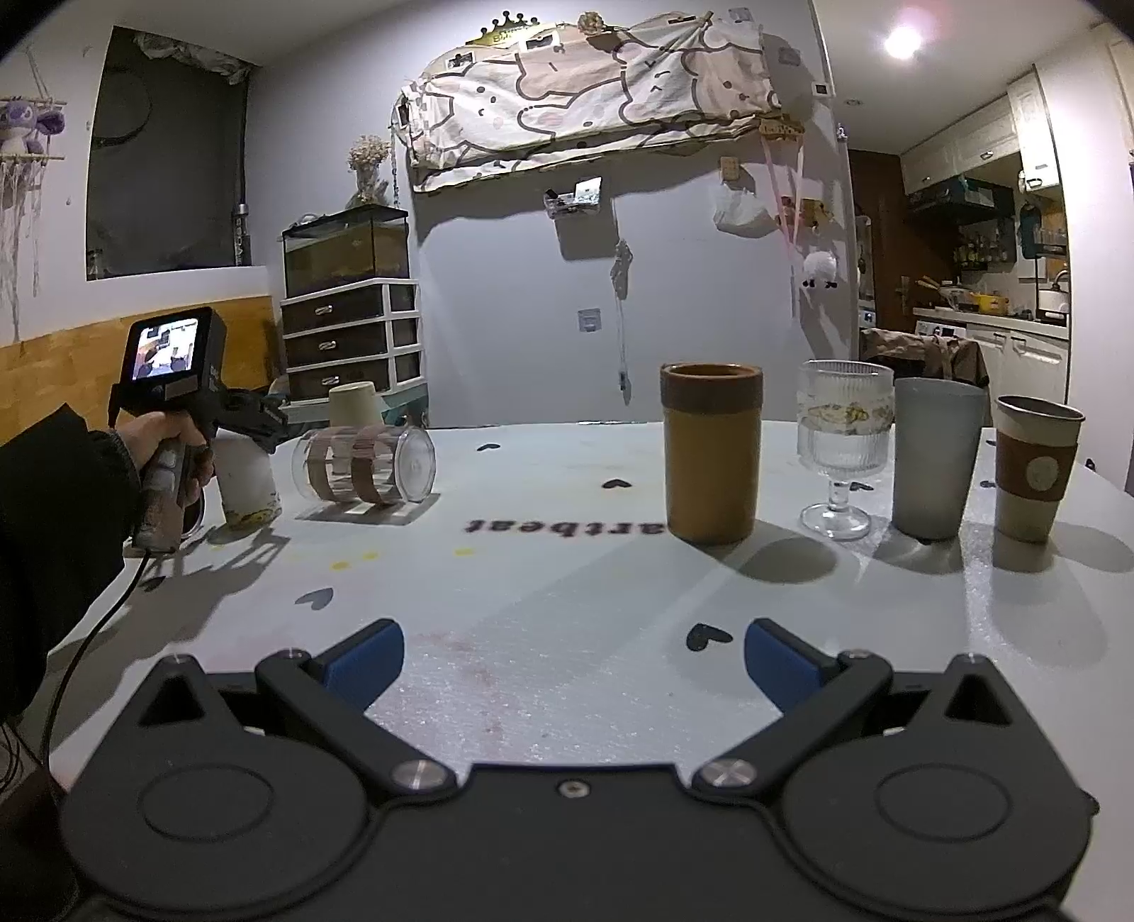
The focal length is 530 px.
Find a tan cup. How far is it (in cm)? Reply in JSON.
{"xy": [710, 405], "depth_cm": 33.0}
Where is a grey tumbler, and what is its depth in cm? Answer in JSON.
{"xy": [939, 418], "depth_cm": 30.2}
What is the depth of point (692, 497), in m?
0.36
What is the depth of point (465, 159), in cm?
112.3
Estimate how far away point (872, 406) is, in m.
0.31
